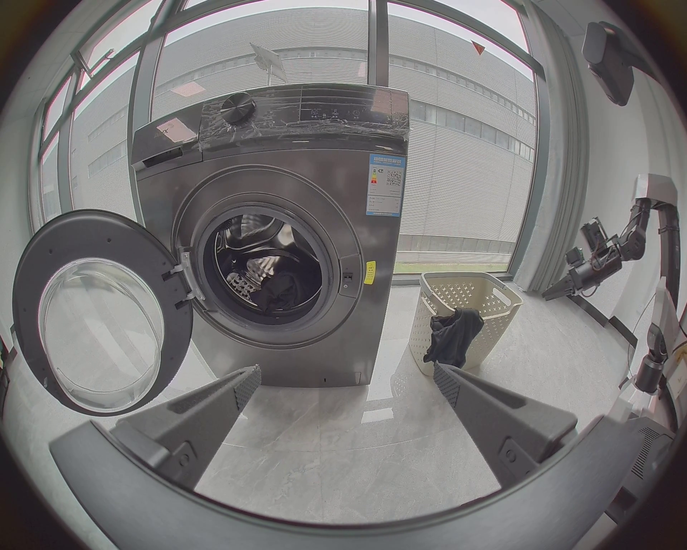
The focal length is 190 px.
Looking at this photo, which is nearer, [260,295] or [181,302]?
[181,302]

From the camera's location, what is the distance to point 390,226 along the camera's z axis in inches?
13.58

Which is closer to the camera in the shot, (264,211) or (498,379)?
(264,211)

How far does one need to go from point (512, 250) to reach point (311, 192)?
1907 millimetres

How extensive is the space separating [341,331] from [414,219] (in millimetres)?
948

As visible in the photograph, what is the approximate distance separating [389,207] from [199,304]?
51.9cm

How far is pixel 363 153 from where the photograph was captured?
0.913 ft

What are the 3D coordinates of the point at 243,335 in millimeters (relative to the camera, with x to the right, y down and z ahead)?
(-278, 171, 469)

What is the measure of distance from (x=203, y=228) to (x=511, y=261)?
2.129 meters

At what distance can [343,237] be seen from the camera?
35.6 centimetres

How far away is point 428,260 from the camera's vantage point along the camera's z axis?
1279mm

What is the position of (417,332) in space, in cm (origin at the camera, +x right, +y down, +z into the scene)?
(29.7, 23.5, 70.0)

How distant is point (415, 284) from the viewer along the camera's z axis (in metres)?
1.274

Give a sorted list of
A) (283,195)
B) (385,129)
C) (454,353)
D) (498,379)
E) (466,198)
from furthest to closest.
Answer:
(466,198)
(498,379)
(454,353)
(283,195)
(385,129)

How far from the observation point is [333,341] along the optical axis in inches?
18.98

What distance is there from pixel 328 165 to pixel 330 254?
0.169 metres

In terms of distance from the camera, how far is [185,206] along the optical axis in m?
0.295

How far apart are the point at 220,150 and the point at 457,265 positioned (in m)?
1.557

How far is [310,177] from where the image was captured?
29.5cm

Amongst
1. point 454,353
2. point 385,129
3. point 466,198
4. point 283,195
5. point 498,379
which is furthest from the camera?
point 466,198

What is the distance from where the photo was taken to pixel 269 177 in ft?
0.955

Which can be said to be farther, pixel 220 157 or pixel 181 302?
pixel 181 302

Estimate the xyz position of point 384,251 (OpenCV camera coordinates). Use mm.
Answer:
(83, -47, 368)
